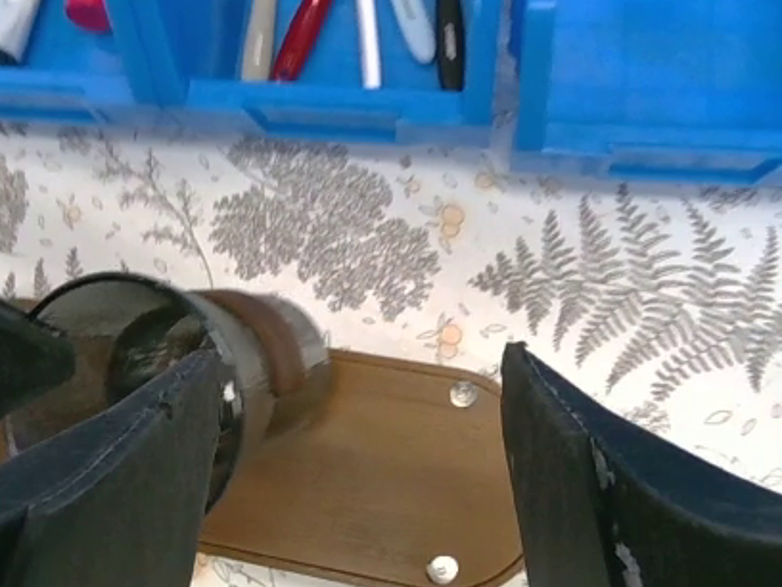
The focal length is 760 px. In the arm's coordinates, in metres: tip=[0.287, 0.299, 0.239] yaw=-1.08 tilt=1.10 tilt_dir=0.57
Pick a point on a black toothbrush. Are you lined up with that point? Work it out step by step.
Black toothbrush: pixel (449, 10)
Spot straight below the gripper: (428, 409)
Error right in the image ≈ 0.013 m
Error up in the image ≈ 0.201 m
Image right, in the arm's axes = (cos(yaw), sin(yaw)) = (cos(-1.08), sin(-1.08)) = (0.471, -0.882)
Image up, in the arm's axes = (-sin(yaw), cos(yaw)) = (0.882, 0.471)
Move = error right × image right + error up × image up = 0.013 × (0.471, -0.882) + 0.201 × (0.882, 0.471) = (0.183, 0.083) m
Target = tip + move = (0.287, 0.299) + (0.183, 0.083) = (0.470, 0.382) m
Distance to move = √(0.183² + 0.083²) = 0.201 m
Lined up (within 0.02 m)? 0.201 ≥ 0.02, so no
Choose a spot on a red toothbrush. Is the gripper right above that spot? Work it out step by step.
Red toothbrush: pixel (313, 10)
Spot straight below the gripper: (428, 409)
Error right in the image ≈ -0.056 m
Error up in the image ≈ 0.202 m
Image right, in the arm's axes = (cos(yaw), sin(yaw)) = (cos(-1.08), sin(-1.08)) = (0.471, -0.882)
Image up, in the arm's axes = (-sin(yaw), cos(yaw)) = (0.882, 0.471)
Move = error right × image right + error up × image up = -0.056 × (0.471, -0.882) + 0.202 × (0.882, 0.471) = (0.152, 0.145) m
Target = tip + move = (0.287, 0.299) + (0.152, 0.145) = (0.439, 0.444) m
Distance to move = √(0.152² + 0.145²) = 0.210 m
Lined up (within 0.02 m)? 0.210 ≥ 0.02, so no
